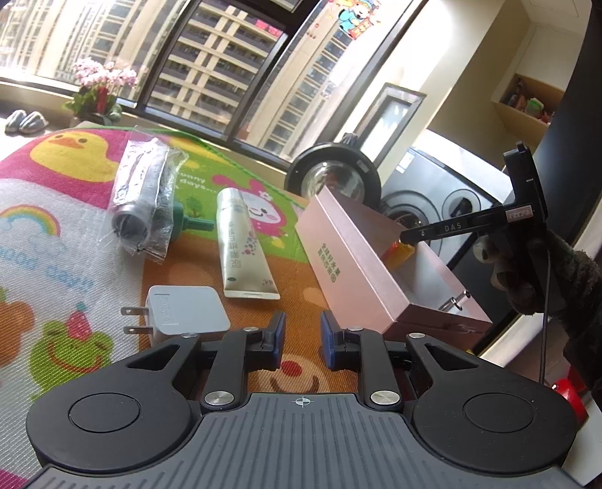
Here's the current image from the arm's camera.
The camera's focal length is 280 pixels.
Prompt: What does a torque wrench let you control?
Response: How tightly a bolt is turned

Prompt: dist the bagged grey cylinder at (141,203) to the spot at (400,254) in centimetres?
Response: Approximately 32.8 cm.

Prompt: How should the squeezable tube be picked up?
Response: Grip it gently around the middle so that nothing gets squeezed out.

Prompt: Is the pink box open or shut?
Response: The pink box is open.

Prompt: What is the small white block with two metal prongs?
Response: A plug-in charger

Prompt: How far from the camera would you say pixel (185,241) is in centimetres?
Response: Depth: 22.1 cm.

